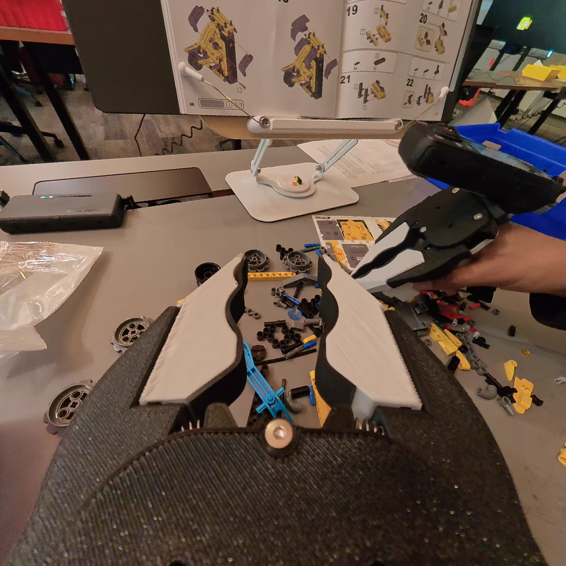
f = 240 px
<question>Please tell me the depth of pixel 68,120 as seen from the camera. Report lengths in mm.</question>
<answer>1384 mm.</answer>
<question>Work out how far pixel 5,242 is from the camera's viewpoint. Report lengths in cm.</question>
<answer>26.7 cm.</answer>
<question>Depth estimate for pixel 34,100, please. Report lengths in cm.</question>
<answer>242.2 cm.</answer>
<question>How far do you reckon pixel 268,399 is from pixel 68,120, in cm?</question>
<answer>200.9 cm.</answer>
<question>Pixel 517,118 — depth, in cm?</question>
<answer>367.7 cm.</answer>
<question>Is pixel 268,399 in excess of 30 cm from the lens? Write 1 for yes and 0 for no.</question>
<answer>0</answer>
